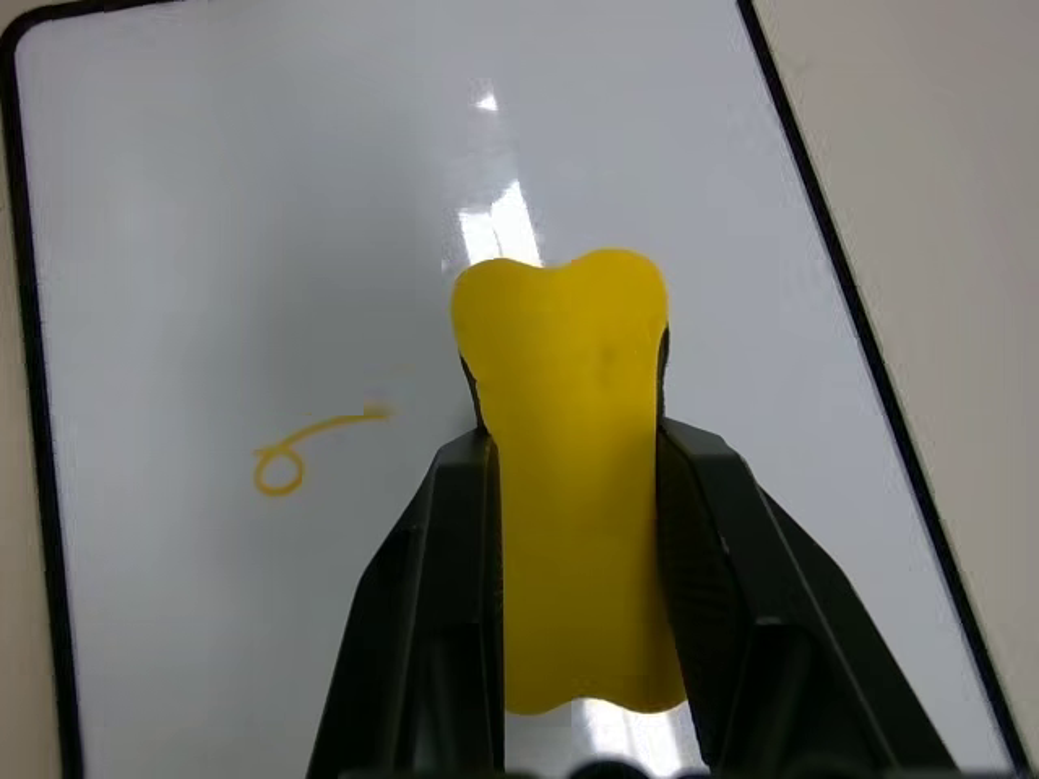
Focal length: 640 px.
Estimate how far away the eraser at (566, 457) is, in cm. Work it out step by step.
True size ≈ 6.3 cm
Endpoints: (558, 267), (577, 698)
Size in the image = √((577 - 558)² + (698 - 267)²) = 431 px
Distance from the camera = focal length × true size / size in the image = 640 × 6.3 / 431 = 9.4 cm
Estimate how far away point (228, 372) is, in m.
0.150
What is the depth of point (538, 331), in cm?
9.7
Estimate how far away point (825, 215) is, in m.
0.170
